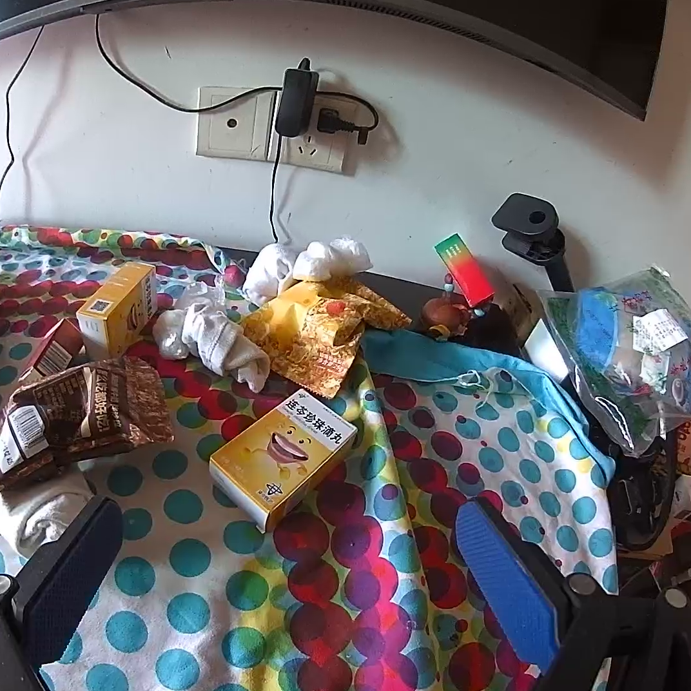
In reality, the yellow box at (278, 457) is 5.5 cm wide.
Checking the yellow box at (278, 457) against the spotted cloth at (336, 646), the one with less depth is the spotted cloth.
